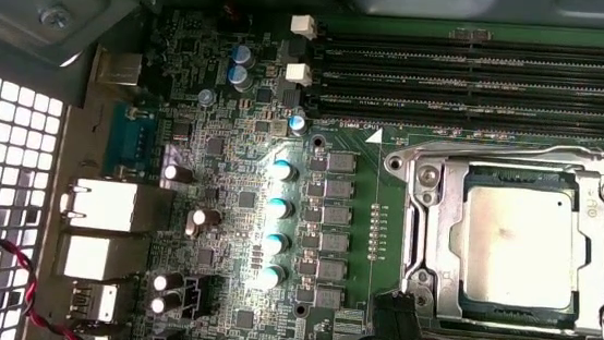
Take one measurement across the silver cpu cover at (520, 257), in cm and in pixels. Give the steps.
True span ≈ 6.8 cm
Edge pixels: (518, 333), (524, 149)
Apparent span = √((524 - 518)² + (333 - 149)²) = 184 px
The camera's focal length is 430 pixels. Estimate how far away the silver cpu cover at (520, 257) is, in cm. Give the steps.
Depth = focal length × true span / apparent span = 430 × 6.8 / 184 = 15.9 cm
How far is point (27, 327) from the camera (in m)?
0.14
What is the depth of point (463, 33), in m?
0.18
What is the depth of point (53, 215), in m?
0.15
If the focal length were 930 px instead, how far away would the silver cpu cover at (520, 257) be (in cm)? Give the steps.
Depth = focal length × true span / apparent span = 930 × 6.8 / 184 = 34.4 cm
